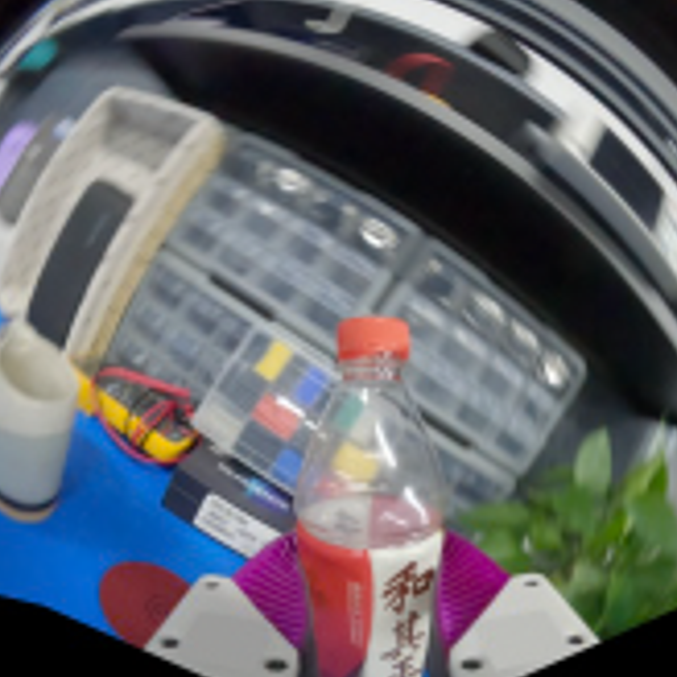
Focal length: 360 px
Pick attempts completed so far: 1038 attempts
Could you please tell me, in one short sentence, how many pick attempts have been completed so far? So far, 1038 pick attempts have been completed.
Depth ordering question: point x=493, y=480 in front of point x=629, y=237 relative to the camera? No.
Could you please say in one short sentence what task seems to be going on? A gripper seems to be grasping or holding a drink bottle.
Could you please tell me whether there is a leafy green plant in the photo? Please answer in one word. Yes
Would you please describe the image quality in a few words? Low resolution, rather blurry, with wide-angle distortion.
